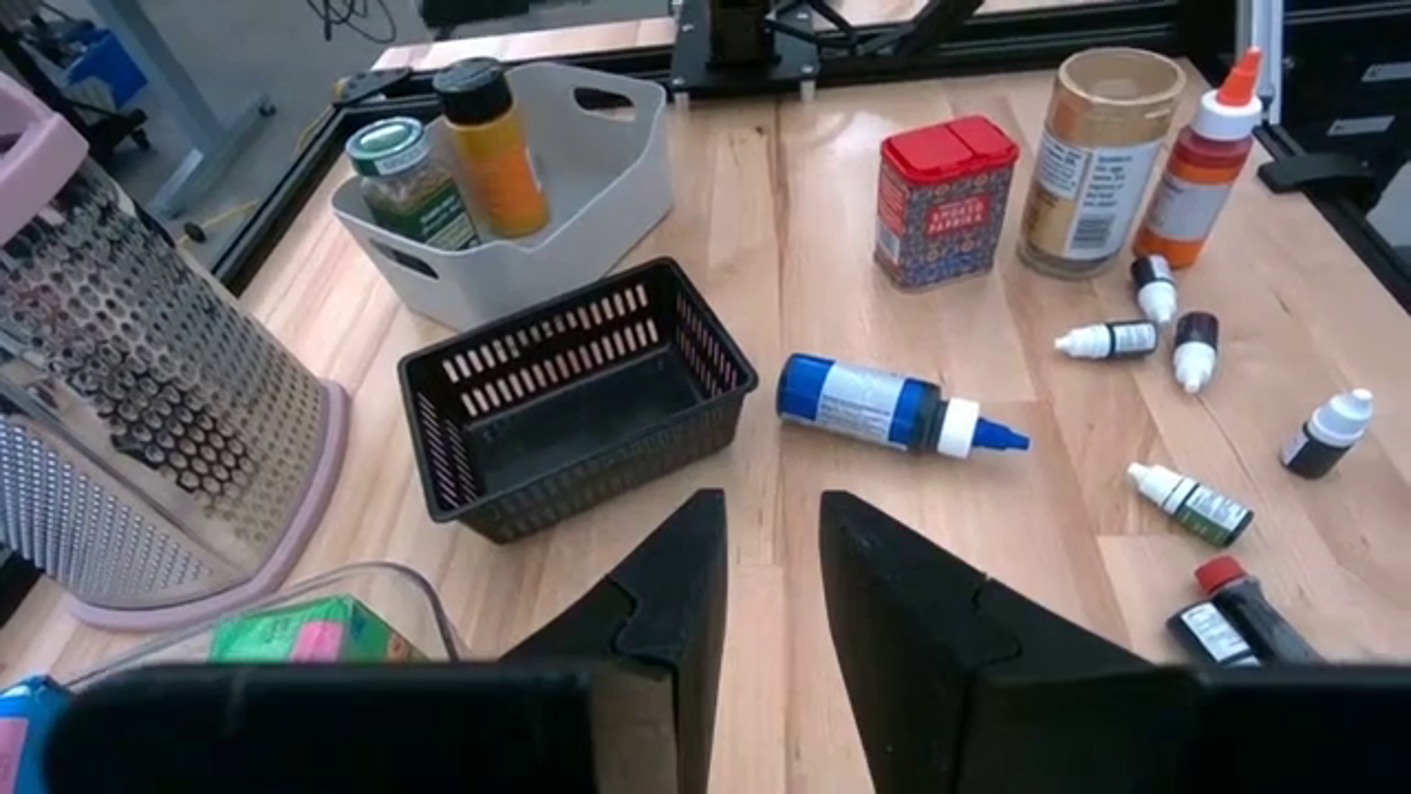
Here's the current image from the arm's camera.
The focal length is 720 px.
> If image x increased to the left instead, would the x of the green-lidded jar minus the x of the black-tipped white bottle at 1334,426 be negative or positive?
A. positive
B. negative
A
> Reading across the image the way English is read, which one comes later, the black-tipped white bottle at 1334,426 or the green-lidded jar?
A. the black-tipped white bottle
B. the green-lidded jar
A
